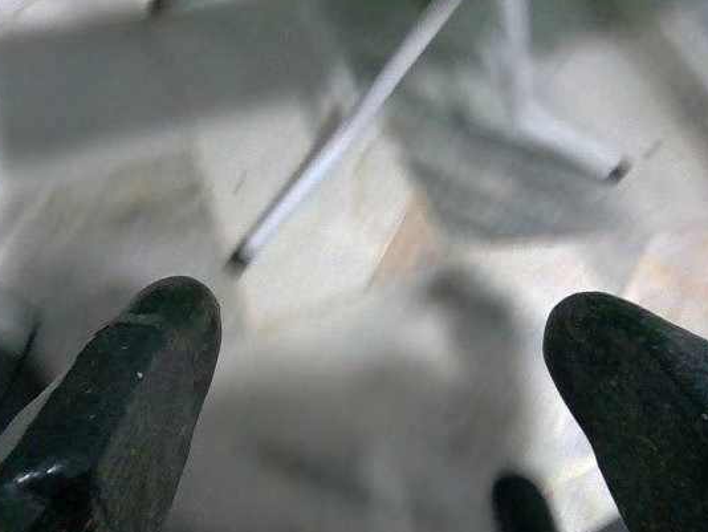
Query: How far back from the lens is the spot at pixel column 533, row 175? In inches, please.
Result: 32 inches
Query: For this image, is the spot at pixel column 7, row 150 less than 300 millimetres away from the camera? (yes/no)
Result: No
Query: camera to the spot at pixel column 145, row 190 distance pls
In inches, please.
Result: 31 inches
